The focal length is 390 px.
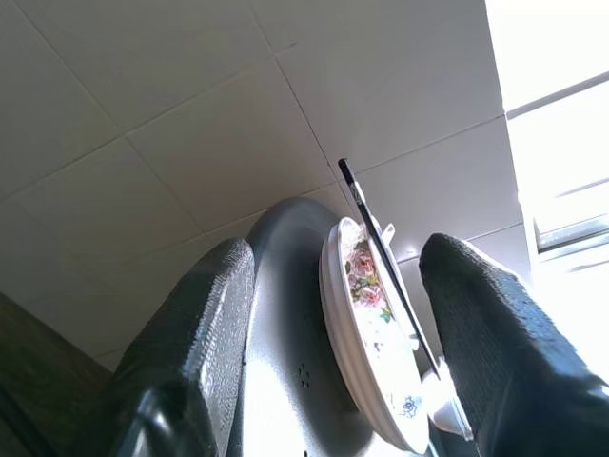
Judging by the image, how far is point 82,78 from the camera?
49.8cm

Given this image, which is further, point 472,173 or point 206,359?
point 472,173

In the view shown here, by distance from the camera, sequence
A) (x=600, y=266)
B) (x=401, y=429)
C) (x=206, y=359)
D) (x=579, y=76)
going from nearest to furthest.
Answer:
(x=206, y=359) → (x=401, y=429) → (x=579, y=76) → (x=600, y=266)

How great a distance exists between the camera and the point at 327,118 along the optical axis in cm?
51.1

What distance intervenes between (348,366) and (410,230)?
358mm

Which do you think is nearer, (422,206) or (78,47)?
(78,47)

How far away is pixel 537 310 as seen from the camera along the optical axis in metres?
0.065

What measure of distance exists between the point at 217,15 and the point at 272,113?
0.131 meters

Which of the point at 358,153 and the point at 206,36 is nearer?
the point at 206,36

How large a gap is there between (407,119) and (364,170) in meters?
0.093

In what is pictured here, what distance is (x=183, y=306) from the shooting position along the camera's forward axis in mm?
68

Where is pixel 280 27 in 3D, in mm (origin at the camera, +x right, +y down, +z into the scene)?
(-28, -229, 446)

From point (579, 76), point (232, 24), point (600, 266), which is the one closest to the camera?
point (232, 24)

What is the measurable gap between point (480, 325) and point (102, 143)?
60.1cm

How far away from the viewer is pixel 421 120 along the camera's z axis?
50.6 cm

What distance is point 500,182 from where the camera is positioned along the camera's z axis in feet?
1.840

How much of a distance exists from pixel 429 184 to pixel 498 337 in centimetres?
52.9

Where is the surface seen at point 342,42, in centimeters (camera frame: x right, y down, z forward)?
(4.5, -21.5, 45.2)

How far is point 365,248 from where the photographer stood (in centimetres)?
35.3

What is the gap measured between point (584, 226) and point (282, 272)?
76.8 centimetres

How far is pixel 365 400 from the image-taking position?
306mm

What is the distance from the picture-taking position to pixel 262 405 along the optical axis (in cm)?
21.4

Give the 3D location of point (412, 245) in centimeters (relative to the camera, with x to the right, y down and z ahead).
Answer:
(18.0, 3.5, 63.7)
